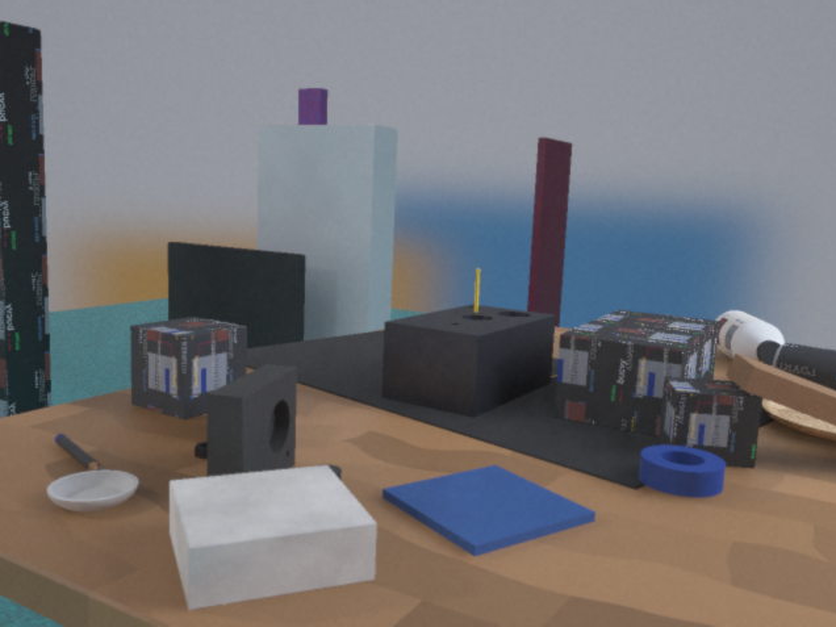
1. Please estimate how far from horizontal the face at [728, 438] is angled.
About 90 deg
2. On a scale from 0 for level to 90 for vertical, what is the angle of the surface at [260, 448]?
About 90 deg
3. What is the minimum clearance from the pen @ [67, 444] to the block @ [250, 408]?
About 96mm
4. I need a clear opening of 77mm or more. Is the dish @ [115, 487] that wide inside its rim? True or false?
False
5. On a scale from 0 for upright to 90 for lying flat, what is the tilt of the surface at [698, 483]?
About 0 deg
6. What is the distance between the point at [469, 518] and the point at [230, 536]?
About 165mm
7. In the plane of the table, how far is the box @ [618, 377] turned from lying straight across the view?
About 61 deg
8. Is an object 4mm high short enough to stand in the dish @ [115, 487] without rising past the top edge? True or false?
True
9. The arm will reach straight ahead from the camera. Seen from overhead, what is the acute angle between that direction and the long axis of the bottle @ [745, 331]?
About 4 deg
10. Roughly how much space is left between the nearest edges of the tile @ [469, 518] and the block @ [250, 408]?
About 80mm
